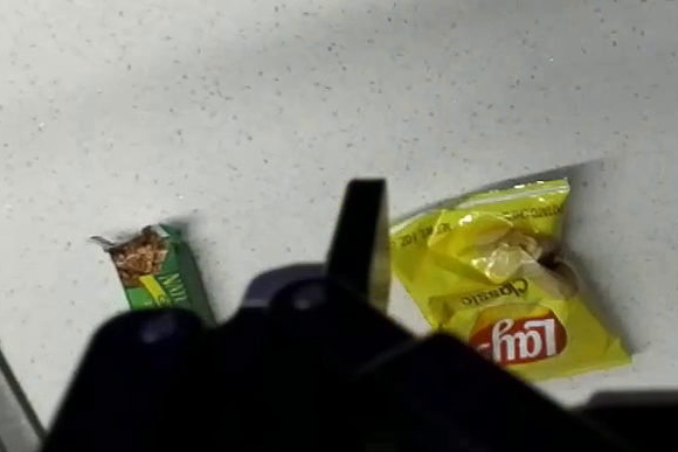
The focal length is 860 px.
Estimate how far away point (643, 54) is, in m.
0.497
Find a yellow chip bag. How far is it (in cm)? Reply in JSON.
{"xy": [483, 271], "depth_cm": 50.1}
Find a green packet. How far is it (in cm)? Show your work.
Position in the image: (151, 257)
Edges: (127, 296), (194, 258)
Size in pixels = √((194 − 127)² + (296 − 258)²) = 77 px
Actual size ≈ 4.4 cm
Distance = focal length × actual size / size in pixels = 860 × 4.4 / 77 = 49.1 cm
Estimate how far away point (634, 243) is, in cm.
54.0
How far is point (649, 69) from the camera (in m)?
0.500
